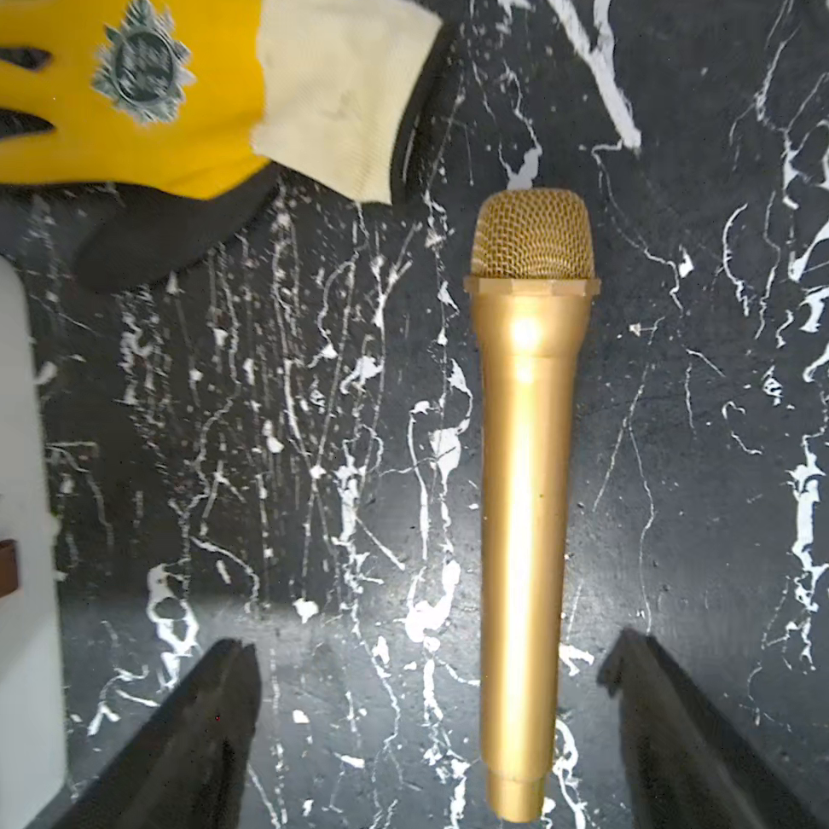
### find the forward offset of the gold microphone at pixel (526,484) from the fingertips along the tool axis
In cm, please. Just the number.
10.5

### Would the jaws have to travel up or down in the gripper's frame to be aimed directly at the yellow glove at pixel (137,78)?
up

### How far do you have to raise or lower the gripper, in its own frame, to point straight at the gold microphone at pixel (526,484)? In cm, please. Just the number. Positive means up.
-5.1

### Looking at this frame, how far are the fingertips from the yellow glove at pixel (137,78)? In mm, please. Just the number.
241

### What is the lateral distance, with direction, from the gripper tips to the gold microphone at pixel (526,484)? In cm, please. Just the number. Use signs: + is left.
-3.2

